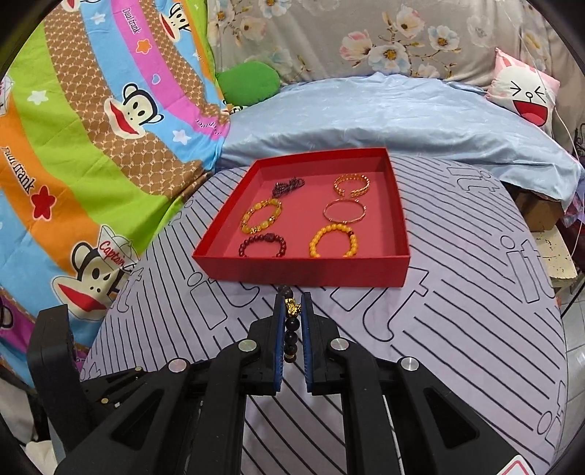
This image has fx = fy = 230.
### Point column 430, row 293 closer than 0.25 meters to the lens? (Y/N)
Y

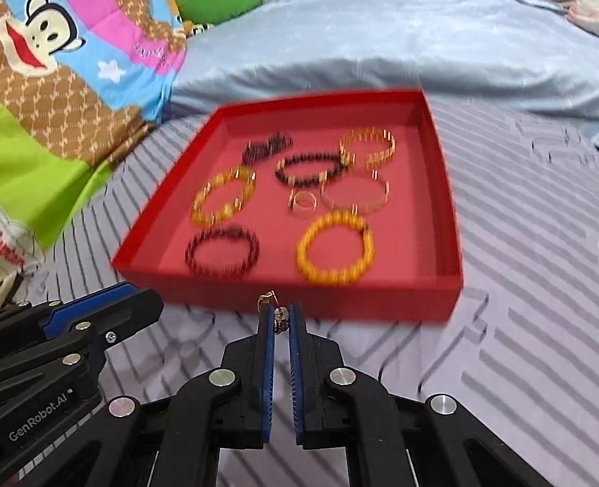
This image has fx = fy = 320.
### Point column 122, row 389 closer than 0.3 meters to the lens? (Y/N)
Y

